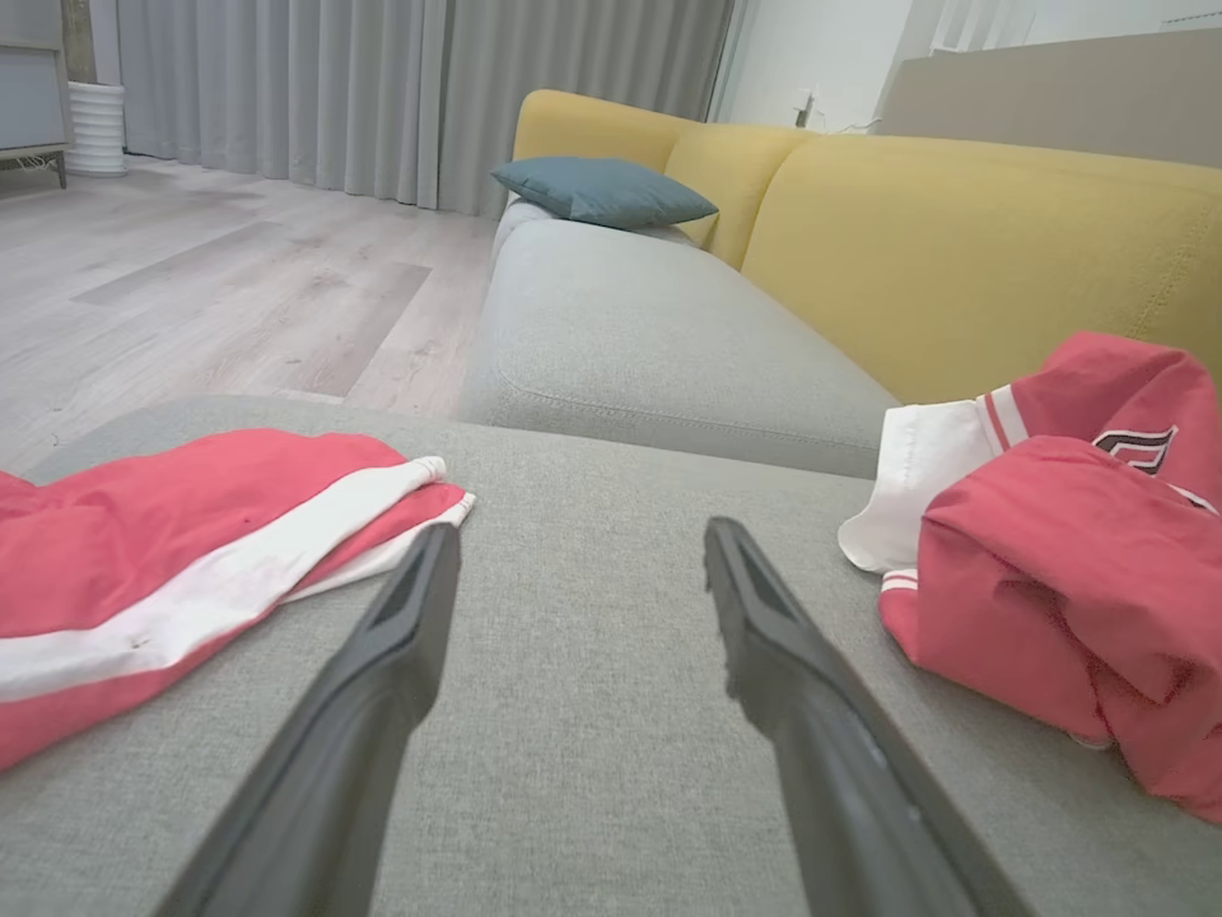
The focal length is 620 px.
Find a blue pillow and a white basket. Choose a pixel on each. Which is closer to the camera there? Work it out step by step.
Blue pillow: at (609, 192), depth ≈ 161.2 cm
White basket: at (94, 157), depth ≈ 258.4 cm
Comparison: 161.2 < 258.4
Closer: blue pillow
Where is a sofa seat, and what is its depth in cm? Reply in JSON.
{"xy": [643, 352], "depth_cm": 70.6}
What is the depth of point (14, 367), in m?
1.122
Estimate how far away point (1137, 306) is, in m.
0.575
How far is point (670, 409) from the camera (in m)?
0.642
